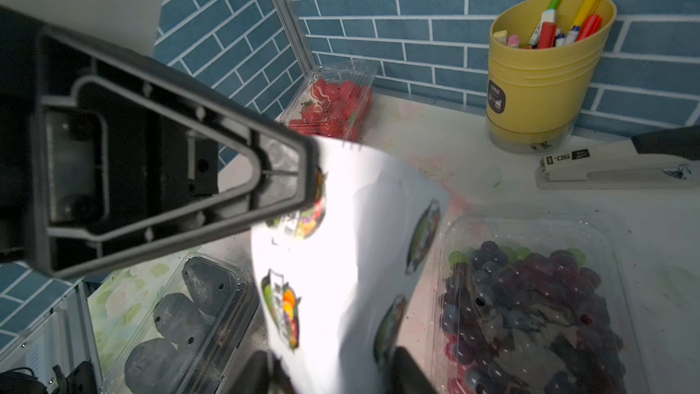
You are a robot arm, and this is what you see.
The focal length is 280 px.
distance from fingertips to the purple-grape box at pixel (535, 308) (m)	0.229
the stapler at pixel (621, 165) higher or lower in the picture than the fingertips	higher
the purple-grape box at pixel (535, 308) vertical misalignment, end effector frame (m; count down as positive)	0.094
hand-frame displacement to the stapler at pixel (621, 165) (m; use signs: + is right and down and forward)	0.340, 0.023, 0.246
